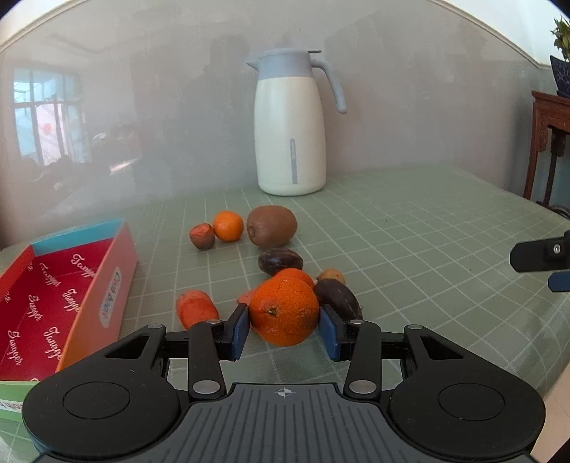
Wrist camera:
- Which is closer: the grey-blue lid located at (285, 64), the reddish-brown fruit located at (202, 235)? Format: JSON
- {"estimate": "reddish-brown fruit"}
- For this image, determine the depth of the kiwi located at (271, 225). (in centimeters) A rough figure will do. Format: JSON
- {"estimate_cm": 29}
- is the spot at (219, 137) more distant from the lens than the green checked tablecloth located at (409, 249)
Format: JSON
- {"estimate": true}
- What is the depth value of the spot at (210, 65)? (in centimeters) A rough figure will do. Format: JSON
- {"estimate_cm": 43}
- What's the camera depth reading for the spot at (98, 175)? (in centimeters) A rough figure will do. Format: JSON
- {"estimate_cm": 45}
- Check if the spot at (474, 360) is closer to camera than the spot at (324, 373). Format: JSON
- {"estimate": true}
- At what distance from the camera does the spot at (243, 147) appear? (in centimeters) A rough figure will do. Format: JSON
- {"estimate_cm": 52}
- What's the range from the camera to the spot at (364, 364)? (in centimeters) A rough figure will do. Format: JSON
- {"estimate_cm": 7}
